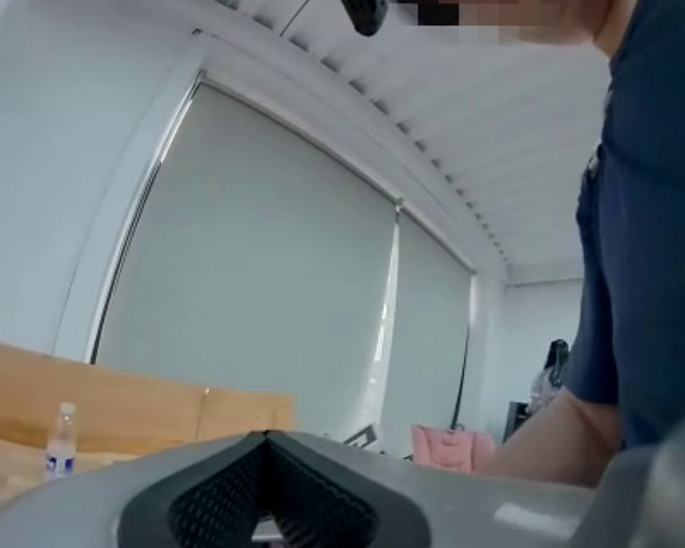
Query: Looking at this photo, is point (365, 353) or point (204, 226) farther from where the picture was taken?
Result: point (365, 353)
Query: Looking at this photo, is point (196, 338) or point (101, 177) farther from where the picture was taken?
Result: point (196, 338)
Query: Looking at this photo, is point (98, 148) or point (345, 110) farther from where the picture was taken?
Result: point (345, 110)
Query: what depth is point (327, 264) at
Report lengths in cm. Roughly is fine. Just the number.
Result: 163
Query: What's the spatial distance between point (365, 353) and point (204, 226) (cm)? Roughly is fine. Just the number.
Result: 132
